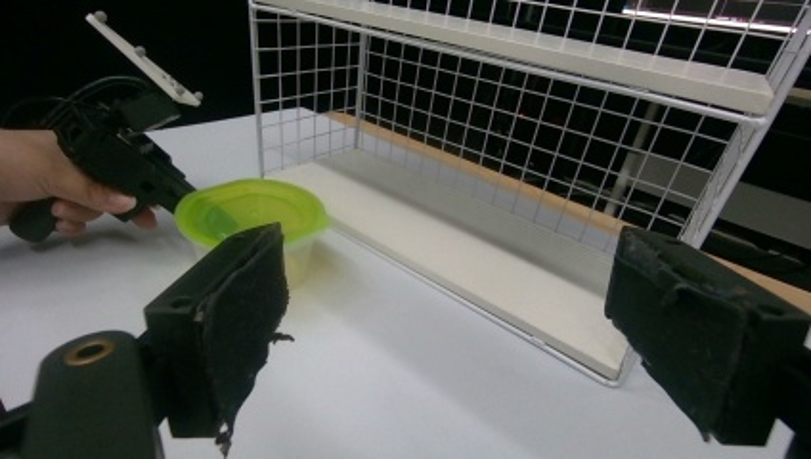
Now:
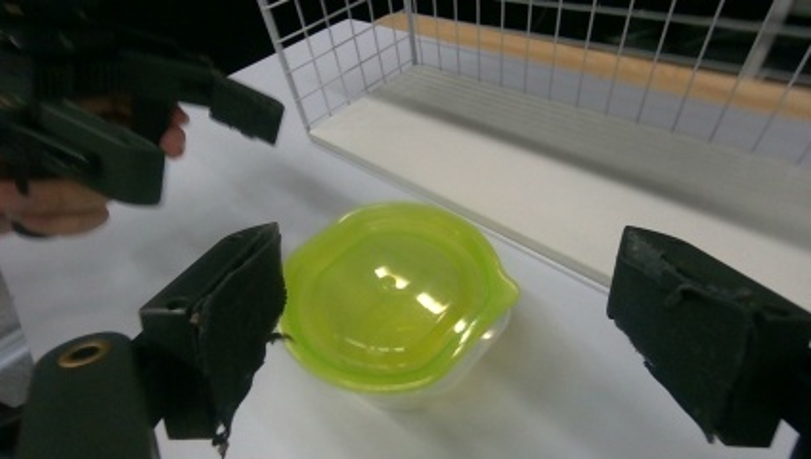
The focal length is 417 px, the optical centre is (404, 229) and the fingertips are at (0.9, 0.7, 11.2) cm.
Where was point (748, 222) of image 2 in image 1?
[574, 280]
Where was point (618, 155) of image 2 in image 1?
[497, 230]
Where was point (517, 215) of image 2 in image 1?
[425, 257]
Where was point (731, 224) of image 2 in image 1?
[565, 280]
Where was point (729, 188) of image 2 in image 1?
[564, 259]
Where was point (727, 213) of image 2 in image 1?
[563, 273]
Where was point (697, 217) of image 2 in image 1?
[545, 273]
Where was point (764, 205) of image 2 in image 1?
[583, 271]
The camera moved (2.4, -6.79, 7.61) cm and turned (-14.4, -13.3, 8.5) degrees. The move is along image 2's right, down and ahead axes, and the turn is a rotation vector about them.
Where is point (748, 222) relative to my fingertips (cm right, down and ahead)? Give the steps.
Same point in image 1: (574, 280)
Lens distortion: small
Without the rotation = (574, 280) rotated by (14.4, 13.3, -8.5) degrees = (702, 137)
Parallax in y = 137 - 222 = -85 px
Pixels from centre = 137 - 229 = -92 px
Depth = (focal length · move down - pixels from centre · move ahead) / parallax = (417 · (-6.79) - (-92) · 7.61) / (-85) = (-2831.43 - (-700.12)) / (-85) = -2131.31 / (-85) = 25.1 cm
Right of the camera ≈ 20.9 cm
Down from the camera ≈ -0.4 cm
Offset = (right, down, depth) - fingertips = (20.9, -0.4, 25.1) - (0.9, 0.7, 11.2) = (20.0, -1.1, 13.9) cm
Between the fingers? no
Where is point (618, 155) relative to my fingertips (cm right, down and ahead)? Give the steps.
Same point in image 1: (497, 230)
Lens distortion: small
Without the rotation = (497, 230) rotated by (14.4, 13.3, -8.5) degrees = (603, 95)
Parallax in y = 95 - 155 = -60 px
Pixels from centre = 95 - 229 = -134 px
Depth = (focal length · move down - pixels from centre · move ahead) / parallax = (417 · (-6.79) - (-134) · 7.61) / (-60) = (-2831.43 - (-1019.74)) / (-60) = -1811.69 / (-60) = 30.2 cm
Right of the camera = (x - centre x) · depth / focal length = (618 - 404) · 30.2 / 417 = 15.5 cm
Down from the camera = (y - centre y) · depth / focal length = (155 - 229) · 30.2 / 417 = -5.4 cm
Offset = (right, down, depth) - fingertips = (15.5, -5.4, 30.2) - (0.9, 0.7, 11.2) = (14.6, -6.1, 19.0) cm
Between the fingers? no
